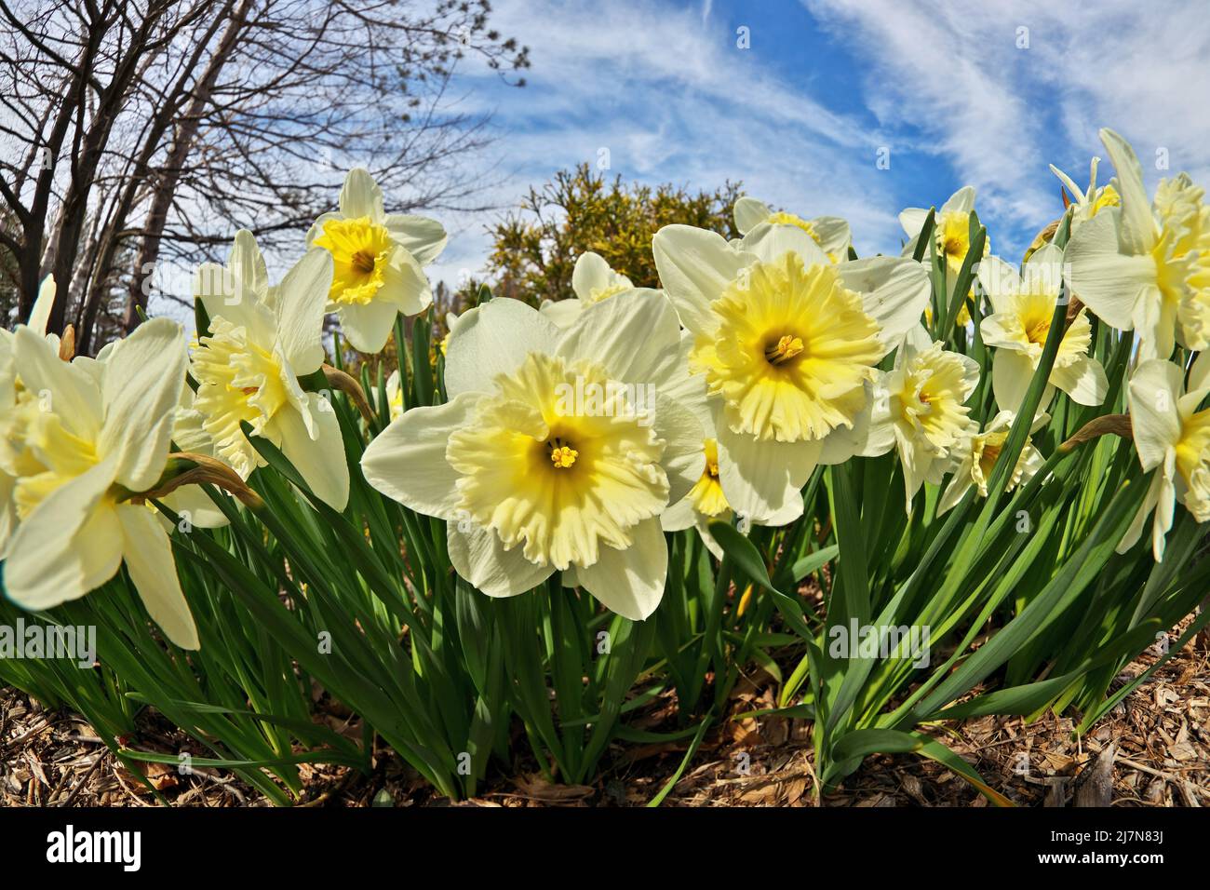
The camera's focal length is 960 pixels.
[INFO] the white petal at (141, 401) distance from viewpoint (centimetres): 24.8
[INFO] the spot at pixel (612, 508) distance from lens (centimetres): 27.1
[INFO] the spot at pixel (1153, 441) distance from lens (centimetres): 28.7
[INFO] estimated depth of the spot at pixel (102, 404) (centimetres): 25.4
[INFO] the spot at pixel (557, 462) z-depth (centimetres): 28.0
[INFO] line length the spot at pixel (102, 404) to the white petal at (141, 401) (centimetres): 1.4
